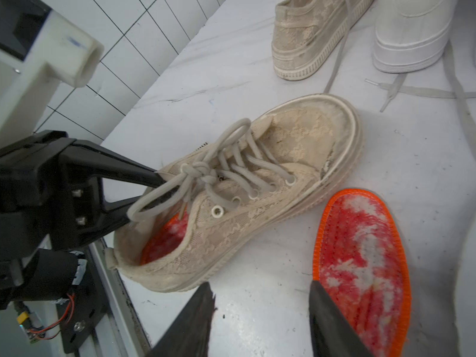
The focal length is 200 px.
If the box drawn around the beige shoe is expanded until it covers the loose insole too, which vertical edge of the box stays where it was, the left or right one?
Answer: left
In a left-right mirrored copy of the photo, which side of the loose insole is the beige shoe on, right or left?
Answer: right
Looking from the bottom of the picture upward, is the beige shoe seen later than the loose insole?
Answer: yes
